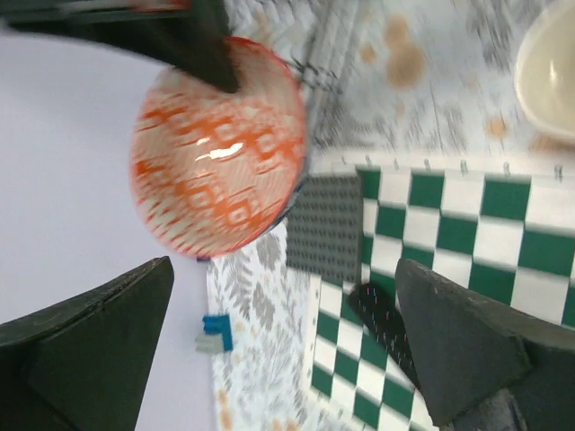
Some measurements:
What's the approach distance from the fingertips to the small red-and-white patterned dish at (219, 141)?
About 111 millimeters, forward only.
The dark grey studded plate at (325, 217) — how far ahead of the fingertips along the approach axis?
The dark grey studded plate is 224 millimeters ahead.
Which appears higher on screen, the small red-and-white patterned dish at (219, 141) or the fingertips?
In the frame, the small red-and-white patterned dish at (219, 141) appears higher than the fingertips.
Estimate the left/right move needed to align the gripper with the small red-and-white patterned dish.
Just about 40 millimeters left.
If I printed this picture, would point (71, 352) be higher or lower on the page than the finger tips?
In the picture, point (71, 352) appears lower than the finger tips.
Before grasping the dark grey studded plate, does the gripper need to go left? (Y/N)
N
